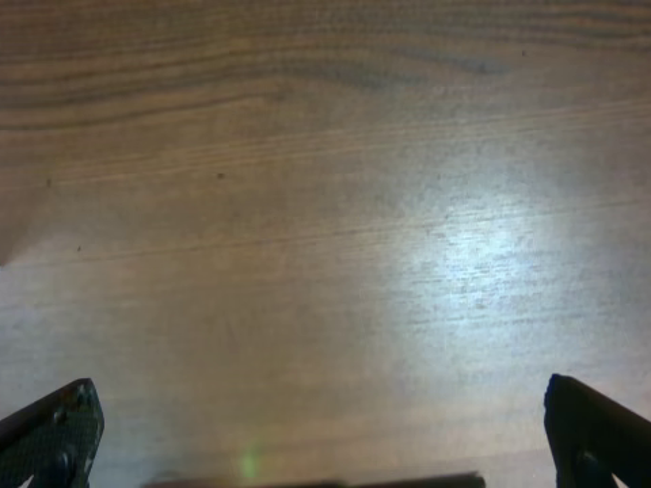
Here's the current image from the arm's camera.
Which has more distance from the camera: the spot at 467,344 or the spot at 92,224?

The spot at 467,344 is farther.

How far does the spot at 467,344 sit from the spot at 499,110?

About 14.8 cm apart.

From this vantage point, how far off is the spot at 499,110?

The spot at 499,110 sits about 20.8 cm away.

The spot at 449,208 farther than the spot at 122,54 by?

Around 4.8 cm, I think.

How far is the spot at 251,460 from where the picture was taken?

I'd estimate 33.1 cm.

